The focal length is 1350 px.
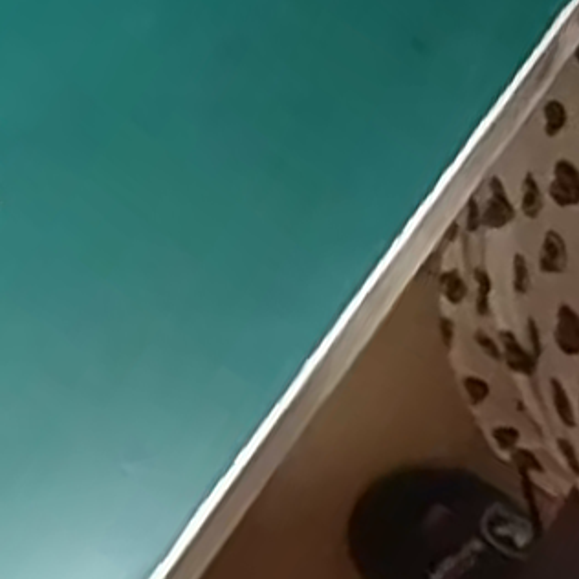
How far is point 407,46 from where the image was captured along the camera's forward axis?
24.7cm

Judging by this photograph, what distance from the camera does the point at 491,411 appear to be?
2.080 ft

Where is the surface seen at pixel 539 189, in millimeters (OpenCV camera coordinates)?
(103, -41, 547)

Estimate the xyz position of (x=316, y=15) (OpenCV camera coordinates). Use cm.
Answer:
(0.5, -5.1, 24.8)

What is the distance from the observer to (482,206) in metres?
0.572

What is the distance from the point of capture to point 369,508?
2.960 ft

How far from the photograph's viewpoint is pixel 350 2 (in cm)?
24.9

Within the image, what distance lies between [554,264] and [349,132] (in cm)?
30.4

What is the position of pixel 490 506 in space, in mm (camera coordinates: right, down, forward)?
(129, 138, 869)

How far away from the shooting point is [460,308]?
64.3cm

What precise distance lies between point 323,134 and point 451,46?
0.030 m

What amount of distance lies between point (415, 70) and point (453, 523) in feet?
2.189

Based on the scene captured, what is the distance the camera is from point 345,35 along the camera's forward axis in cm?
24.7

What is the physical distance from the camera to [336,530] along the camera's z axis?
917mm

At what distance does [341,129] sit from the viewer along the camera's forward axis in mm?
242
